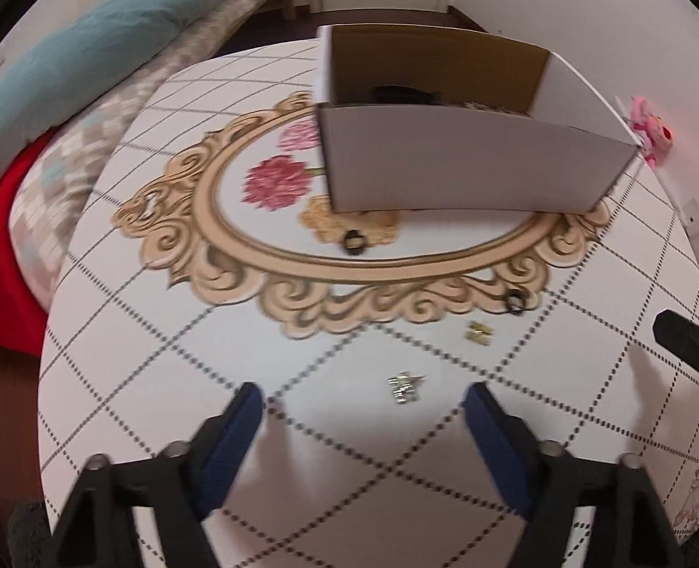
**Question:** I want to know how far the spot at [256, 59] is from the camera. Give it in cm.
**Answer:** 27.3

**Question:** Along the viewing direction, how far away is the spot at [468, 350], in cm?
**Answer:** 13.3

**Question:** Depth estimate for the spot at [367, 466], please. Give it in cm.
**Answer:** 11.5

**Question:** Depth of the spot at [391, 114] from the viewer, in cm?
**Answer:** 10.9

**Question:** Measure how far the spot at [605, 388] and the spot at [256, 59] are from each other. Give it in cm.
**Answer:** 42.6

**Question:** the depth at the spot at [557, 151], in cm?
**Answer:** 11.9

